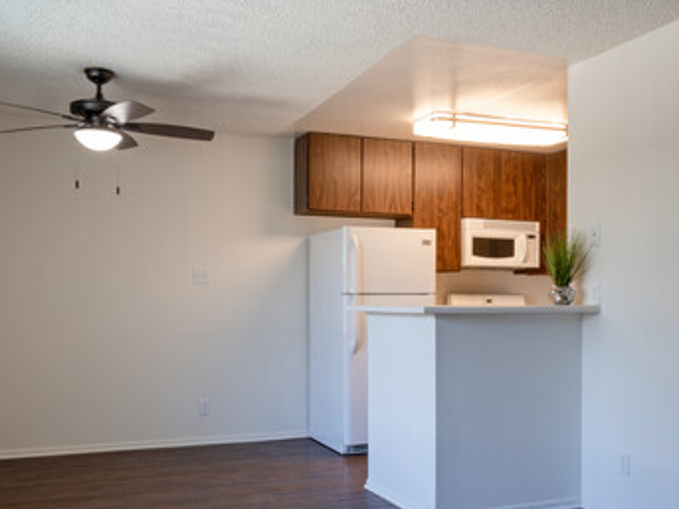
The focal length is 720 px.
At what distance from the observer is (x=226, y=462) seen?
196 inches

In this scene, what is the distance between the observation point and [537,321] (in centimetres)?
376

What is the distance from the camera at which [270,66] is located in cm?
416

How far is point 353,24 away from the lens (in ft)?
11.6

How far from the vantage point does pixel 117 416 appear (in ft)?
17.7

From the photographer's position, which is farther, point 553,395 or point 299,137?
point 299,137

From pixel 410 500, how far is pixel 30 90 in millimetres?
3398

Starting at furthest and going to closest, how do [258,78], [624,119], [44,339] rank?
[44,339] > [258,78] > [624,119]

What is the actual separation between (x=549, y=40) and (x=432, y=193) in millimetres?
2469

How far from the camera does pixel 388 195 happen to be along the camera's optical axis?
5930 millimetres

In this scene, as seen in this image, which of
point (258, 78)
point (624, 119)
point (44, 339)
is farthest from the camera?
point (44, 339)

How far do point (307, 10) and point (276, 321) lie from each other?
9.94 ft

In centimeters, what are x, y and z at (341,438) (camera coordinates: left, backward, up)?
(-2, -529, -138)

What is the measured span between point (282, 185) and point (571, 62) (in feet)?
8.77

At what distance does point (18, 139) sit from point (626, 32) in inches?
161

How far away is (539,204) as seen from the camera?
649 cm

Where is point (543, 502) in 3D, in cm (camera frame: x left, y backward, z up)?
(-108, -371, -131)

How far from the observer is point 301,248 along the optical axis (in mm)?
6042

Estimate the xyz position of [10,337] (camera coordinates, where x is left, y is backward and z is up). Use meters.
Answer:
(2.36, -5.18, -0.60)

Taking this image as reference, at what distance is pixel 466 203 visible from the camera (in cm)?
620

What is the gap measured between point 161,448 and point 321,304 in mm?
1665

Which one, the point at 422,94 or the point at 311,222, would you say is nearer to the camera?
the point at 422,94
